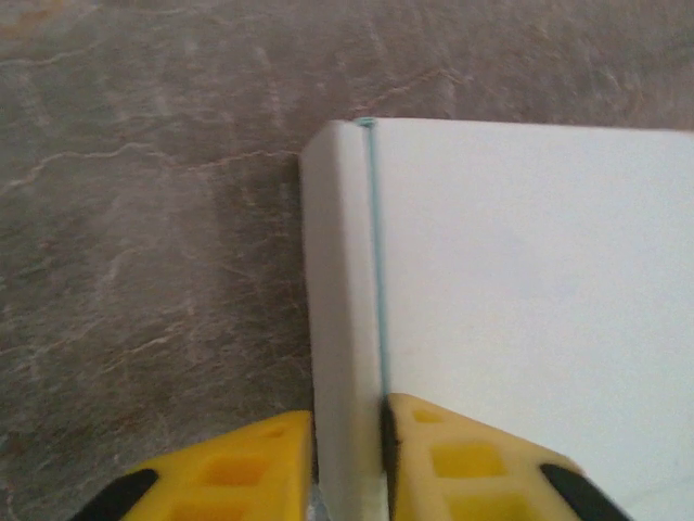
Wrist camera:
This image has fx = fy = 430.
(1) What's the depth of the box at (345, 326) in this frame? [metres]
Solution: That's 0.091 metres.
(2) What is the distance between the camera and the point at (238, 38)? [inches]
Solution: 4.5 inches from the camera.
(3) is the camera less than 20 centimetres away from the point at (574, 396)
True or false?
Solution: True
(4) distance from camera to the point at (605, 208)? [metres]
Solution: Maybe 0.125 metres.
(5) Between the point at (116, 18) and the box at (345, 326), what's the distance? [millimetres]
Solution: 87 millimetres
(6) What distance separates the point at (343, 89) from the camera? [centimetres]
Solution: I'd estimate 13.5 centimetres.
